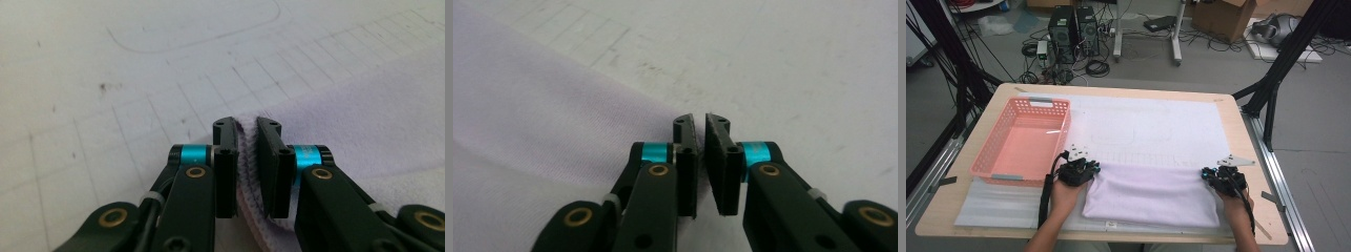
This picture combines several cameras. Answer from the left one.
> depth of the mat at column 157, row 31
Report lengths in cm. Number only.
16.5
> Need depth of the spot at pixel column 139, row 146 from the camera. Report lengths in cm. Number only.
11.5
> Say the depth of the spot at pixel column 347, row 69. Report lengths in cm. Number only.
16.9
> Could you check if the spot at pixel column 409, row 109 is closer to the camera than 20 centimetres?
Yes.
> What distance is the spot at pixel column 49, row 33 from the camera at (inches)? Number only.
5.9
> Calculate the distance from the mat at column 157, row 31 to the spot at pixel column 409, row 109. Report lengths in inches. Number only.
7.2
